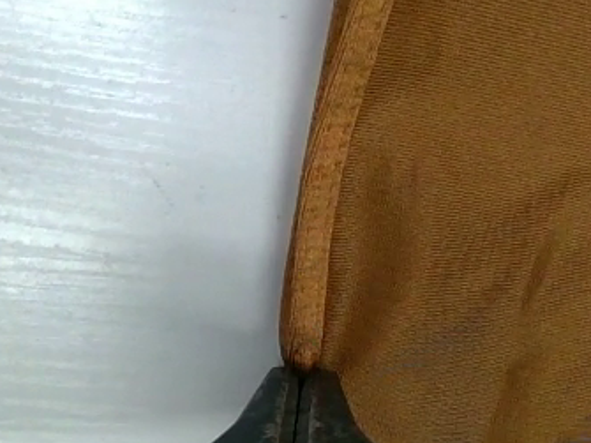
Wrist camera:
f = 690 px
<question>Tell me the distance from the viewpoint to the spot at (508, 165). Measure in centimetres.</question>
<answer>approximately 13.2 centimetres</answer>
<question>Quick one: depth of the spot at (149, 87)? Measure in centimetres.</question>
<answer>approximately 12.8 centimetres</answer>
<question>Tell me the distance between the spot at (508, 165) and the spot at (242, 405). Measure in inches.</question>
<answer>approximately 3.0 inches</answer>
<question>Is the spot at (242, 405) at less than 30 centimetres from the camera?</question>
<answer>yes</answer>
